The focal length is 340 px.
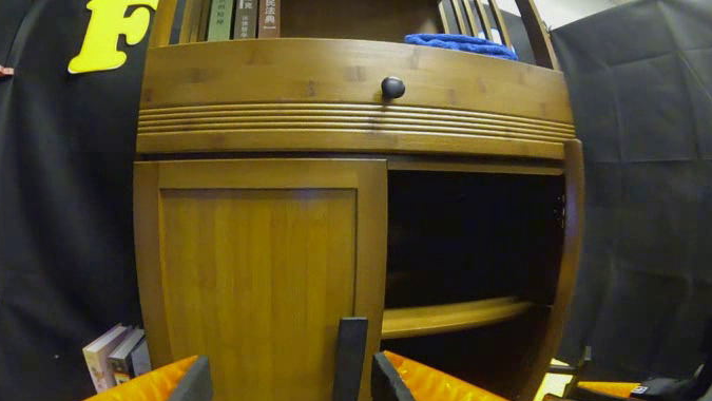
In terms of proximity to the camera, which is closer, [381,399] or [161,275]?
[381,399]

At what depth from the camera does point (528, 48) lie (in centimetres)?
102.1

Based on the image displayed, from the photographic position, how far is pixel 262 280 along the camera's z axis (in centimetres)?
34.9

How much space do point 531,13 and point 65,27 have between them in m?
1.195

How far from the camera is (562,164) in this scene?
1.324 feet

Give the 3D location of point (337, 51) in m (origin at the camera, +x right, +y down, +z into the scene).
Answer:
(-0.015, -0.200, 0.364)

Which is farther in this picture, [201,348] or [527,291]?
[527,291]

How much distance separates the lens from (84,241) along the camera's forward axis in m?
0.661

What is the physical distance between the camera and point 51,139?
2.015 ft

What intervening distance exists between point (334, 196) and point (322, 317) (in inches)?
6.14

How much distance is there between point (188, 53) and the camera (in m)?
0.333

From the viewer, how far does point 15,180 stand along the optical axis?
0.559m

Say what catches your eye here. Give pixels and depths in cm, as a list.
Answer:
- shoe cabinet (356, 99): 36.4 cm
- blue cloth (461, 42): 47.4 cm
- inner shelf (450, 316): 43.6 cm

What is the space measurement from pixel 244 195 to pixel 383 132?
171mm

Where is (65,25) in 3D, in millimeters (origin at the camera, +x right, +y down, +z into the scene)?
(-848, -631, 607)

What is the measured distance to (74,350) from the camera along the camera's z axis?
2.072 ft

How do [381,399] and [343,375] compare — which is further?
[343,375]

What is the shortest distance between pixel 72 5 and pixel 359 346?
50.89 inches
